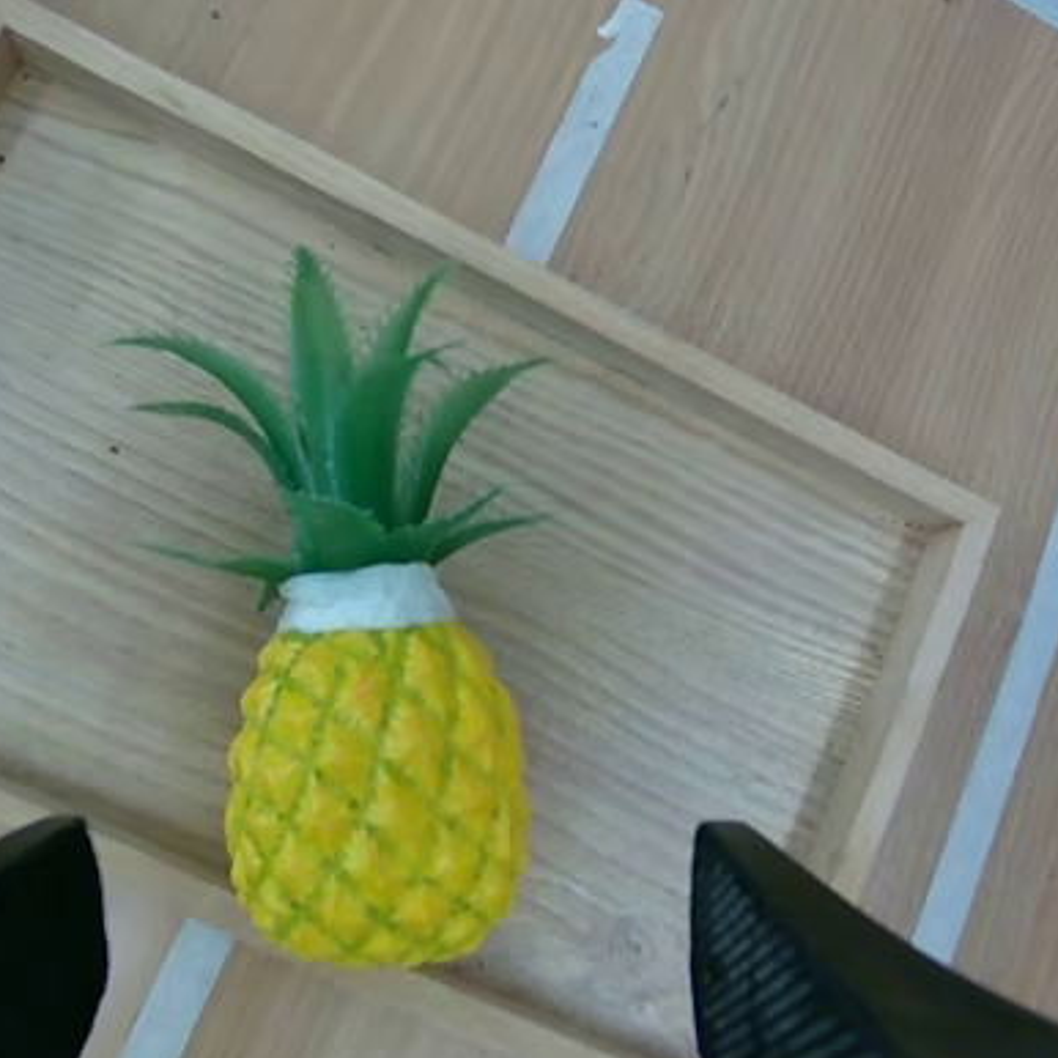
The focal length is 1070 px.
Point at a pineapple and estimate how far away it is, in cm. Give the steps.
Pixel: (379, 798)
Endpoints: (310, 254), (440, 960)
Size in pixels = √((440 − 310)² + (960 − 254)²) = 718 px
Real size ≈ 12.9 cm
Distance from the camera = focal length × real size / size in pixels = 1070 × 12.9 / 718 = 19.2 cm
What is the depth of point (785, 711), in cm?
26.0
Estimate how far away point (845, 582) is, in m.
0.266
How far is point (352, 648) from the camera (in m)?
0.192
